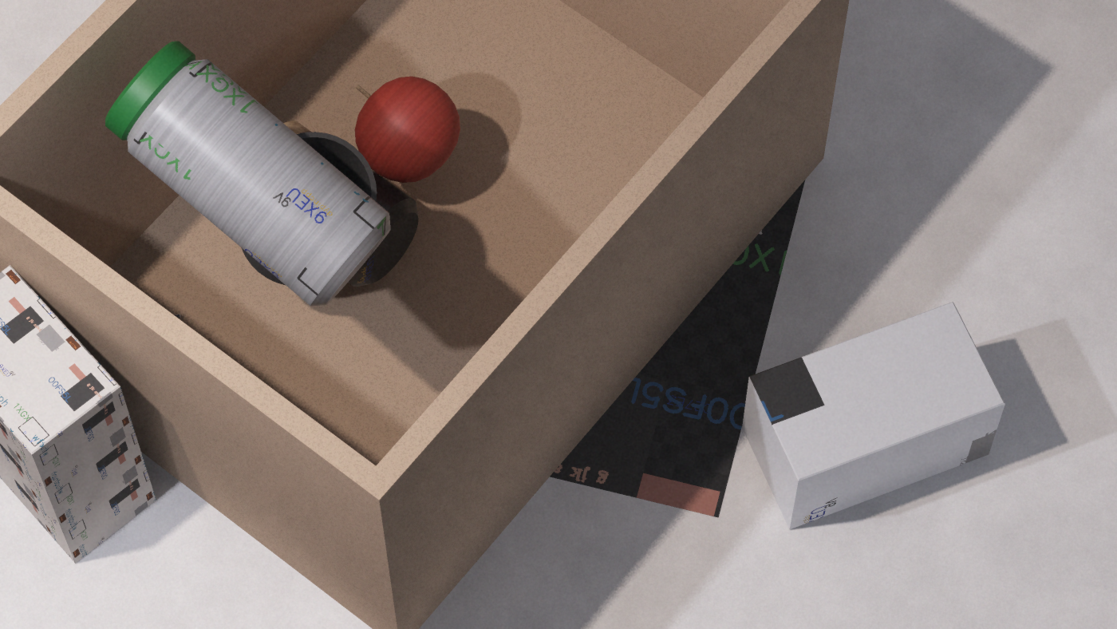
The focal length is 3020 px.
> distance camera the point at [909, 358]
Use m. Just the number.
1.69
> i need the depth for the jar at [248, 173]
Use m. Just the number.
1.57
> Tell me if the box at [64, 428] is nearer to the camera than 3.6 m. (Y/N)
Y
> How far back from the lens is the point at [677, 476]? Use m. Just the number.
1.73
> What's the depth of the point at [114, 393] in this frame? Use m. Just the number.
1.59
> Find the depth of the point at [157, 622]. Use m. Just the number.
1.70
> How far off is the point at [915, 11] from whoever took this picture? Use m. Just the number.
1.87
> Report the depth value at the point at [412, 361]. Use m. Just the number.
1.76
